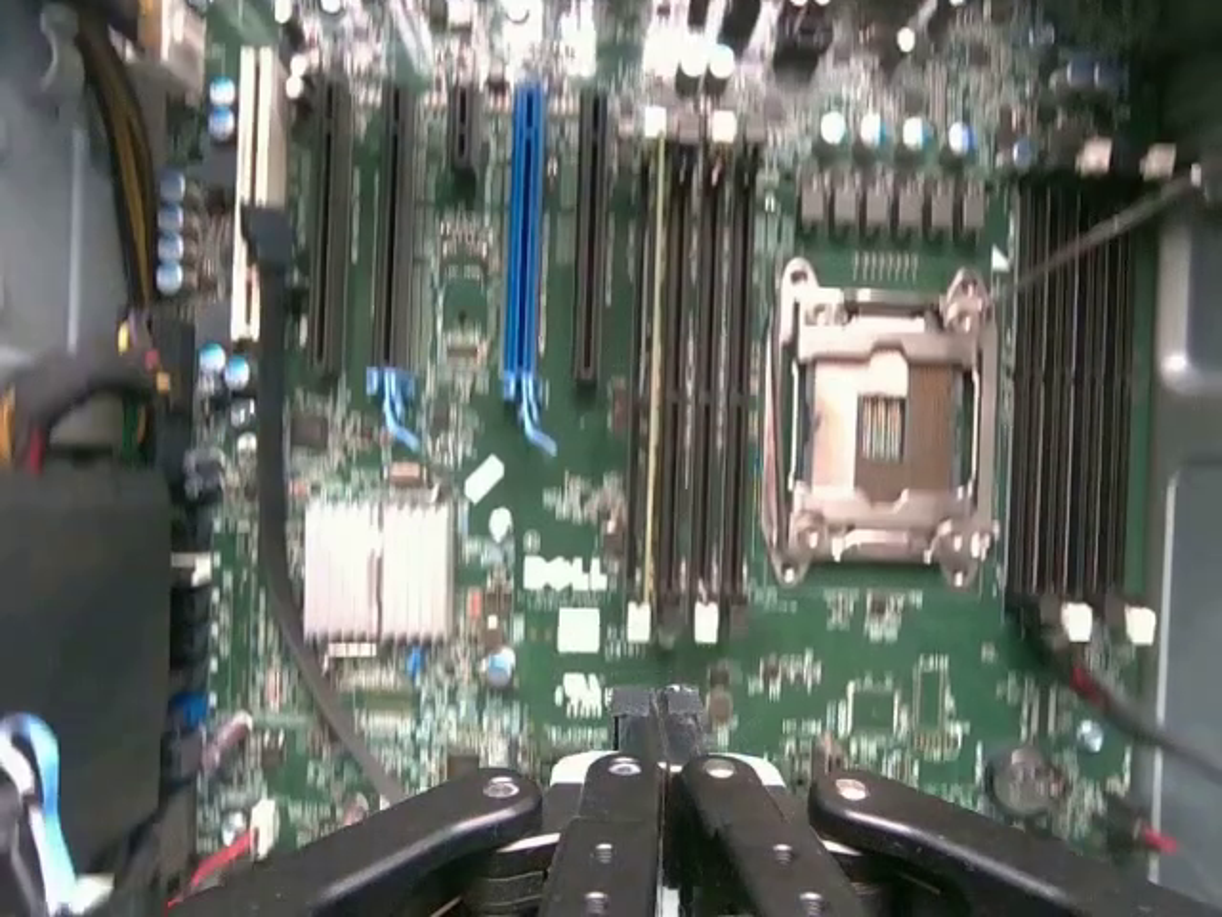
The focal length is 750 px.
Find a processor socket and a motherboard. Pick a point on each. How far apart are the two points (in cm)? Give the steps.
Processor socket: pixel (881, 400), depth ≈ 24.1 cm
Motherboard: pixel (676, 392), depth ≈ 23.9 cm
Offset across the image ≈ 6.6 cm
Depth offset = 24.1 − 23.9 = 0.2 cm
Distance = √(offset across the image² + depth offset²) = √(6.6² + 0.2²) = 6.6 cm
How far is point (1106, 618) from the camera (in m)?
0.23
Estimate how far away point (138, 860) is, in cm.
20.9
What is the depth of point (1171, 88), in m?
0.24
